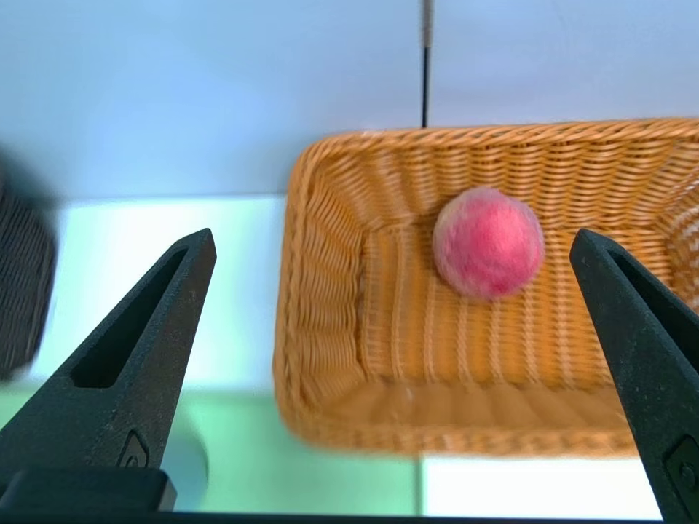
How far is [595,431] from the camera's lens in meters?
0.239

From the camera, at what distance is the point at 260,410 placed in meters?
0.353

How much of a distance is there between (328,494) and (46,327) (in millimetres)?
275

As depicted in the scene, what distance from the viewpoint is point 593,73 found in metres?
0.269

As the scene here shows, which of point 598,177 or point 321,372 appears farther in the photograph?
point 598,177

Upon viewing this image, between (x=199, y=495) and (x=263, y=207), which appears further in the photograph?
(x=263, y=207)

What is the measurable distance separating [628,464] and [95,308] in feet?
1.388

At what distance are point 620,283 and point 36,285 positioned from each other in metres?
0.429

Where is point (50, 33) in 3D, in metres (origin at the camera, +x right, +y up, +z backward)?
(-0.158, 0.121, -0.248)

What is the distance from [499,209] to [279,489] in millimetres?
244

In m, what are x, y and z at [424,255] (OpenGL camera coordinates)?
(0.057, 0.005, -0.361)

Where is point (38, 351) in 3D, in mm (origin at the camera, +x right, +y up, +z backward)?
(-260, -75, -393)

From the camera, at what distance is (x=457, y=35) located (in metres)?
0.245

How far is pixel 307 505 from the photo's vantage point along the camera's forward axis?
326 mm

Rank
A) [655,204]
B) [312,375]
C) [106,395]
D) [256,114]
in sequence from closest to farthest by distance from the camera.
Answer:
[106,395] → [312,375] → [256,114] → [655,204]

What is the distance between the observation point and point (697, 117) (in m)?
0.304

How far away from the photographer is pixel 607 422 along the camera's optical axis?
255mm

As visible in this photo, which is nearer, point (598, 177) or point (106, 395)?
point (106, 395)

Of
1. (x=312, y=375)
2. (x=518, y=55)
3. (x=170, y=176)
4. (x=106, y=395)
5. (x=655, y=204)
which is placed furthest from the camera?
(x=170, y=176)

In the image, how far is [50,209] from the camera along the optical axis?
44.0cm

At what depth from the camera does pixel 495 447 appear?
24.1 cm

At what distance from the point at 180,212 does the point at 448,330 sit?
0.829 ft

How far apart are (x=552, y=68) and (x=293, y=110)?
15.7cm
